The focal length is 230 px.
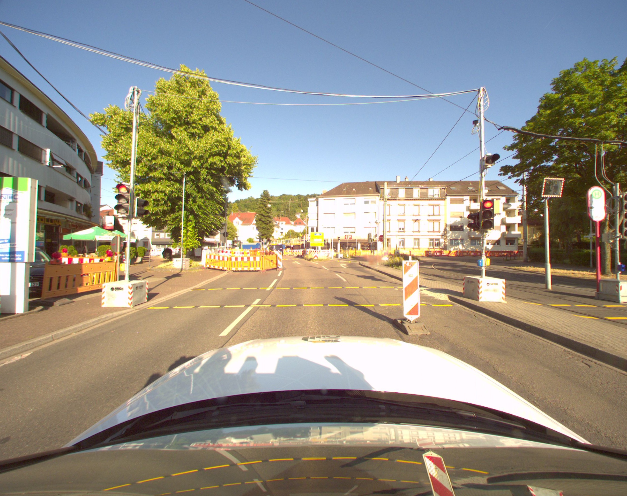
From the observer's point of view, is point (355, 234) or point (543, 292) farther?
point (355, 234)

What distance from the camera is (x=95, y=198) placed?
103 feet

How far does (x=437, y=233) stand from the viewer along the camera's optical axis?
46945mm

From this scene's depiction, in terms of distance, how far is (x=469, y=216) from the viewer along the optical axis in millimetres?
7080

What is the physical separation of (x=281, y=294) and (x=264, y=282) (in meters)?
3.20

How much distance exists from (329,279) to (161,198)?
38.1 feet

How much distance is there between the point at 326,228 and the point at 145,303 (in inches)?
1471

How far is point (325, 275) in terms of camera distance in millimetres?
12617

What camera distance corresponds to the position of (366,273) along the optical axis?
1376cm

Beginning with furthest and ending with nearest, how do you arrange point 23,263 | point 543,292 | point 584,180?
point 584,180 > point 543,292 > point 23,263

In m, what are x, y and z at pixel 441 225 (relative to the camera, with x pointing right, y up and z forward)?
(24.68, 4.19, 46.93)

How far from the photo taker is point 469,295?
679cm

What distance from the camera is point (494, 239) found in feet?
152

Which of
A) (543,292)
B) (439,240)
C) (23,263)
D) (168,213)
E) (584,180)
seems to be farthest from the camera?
(439,240)

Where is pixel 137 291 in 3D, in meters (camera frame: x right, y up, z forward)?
(-4.97, -1.21, 6.45)

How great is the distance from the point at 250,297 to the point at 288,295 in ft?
3.88

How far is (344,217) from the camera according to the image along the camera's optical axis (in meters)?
49.3

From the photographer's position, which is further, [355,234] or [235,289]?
[355,234]

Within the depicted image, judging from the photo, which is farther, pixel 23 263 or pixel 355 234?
pixel 355 234

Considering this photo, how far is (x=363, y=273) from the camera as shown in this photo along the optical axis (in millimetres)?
13834

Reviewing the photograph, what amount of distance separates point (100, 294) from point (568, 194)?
80.5 feet

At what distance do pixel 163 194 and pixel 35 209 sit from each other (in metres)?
9.75

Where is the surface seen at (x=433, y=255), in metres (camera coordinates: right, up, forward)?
(20.17, -1.45, 40.92)
